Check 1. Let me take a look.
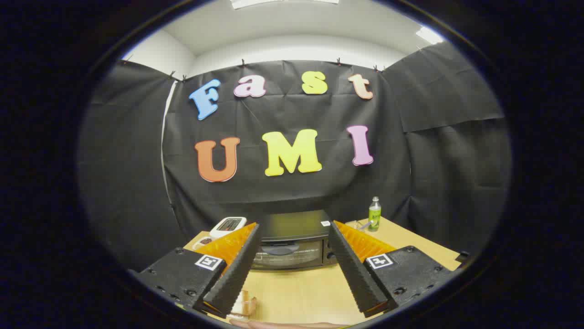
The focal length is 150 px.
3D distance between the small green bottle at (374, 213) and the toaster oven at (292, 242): 45.6 cm
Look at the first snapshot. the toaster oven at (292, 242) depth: 39.6 cm
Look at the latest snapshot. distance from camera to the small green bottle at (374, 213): 62.6 cm
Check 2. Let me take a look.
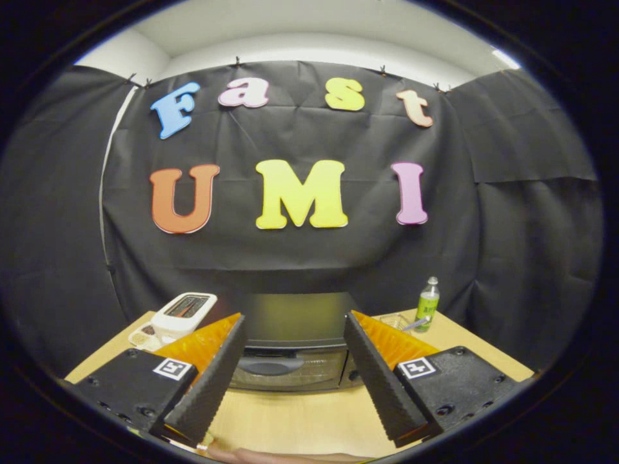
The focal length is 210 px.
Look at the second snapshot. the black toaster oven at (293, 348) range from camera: 27.9 cm
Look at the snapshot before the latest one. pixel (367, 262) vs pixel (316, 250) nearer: pixel (367, 262)
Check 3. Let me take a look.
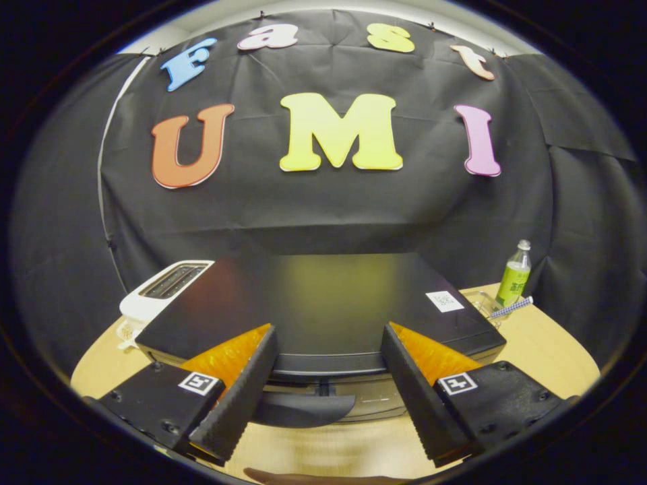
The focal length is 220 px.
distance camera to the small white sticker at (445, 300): 20.0 cm
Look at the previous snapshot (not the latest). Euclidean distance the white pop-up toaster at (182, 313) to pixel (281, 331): 26.5 cm
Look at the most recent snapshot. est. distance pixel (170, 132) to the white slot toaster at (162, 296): 66.8 cm
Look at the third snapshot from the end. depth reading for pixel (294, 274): 43.2 cm
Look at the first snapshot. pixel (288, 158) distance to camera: 94.8 cm
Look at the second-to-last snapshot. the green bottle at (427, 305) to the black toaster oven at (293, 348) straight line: 45.3 cm
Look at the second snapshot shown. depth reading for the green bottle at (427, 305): 52.3 cm
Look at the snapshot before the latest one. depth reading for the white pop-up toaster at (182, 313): 40.5 cm
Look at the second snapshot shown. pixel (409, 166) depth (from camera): 85.2 cm
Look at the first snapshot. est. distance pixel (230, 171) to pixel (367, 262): 95.2 cm
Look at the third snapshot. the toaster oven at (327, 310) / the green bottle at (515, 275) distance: 42.2 cm
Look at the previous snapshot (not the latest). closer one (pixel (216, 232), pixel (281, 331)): pixel (281, 331)
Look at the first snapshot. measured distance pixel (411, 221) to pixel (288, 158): 114.2 cm
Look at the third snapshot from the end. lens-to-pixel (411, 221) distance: 87.6 cm
